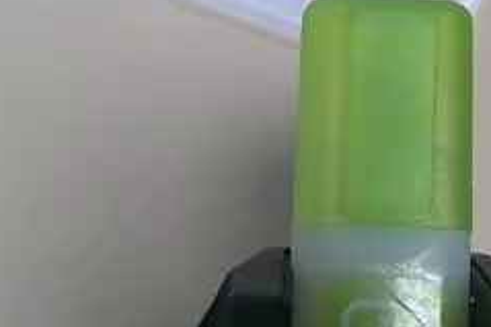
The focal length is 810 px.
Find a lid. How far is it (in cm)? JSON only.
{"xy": [387, 62], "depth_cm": 10.6}
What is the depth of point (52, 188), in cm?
19.5
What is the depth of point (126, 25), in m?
0.202
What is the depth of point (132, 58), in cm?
20.1
